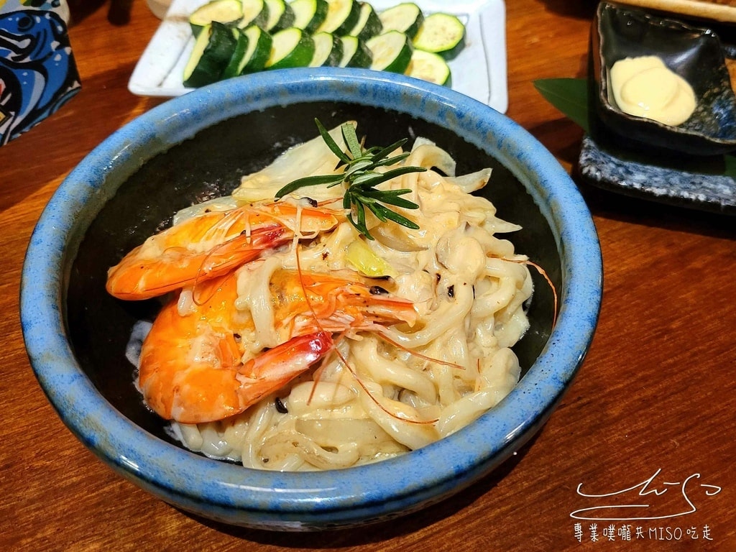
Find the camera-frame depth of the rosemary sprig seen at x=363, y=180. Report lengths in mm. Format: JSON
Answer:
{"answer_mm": 279}
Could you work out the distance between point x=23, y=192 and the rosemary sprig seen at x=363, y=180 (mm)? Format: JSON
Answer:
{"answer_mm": 189}
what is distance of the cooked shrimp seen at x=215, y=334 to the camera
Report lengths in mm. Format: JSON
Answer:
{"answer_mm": 271}
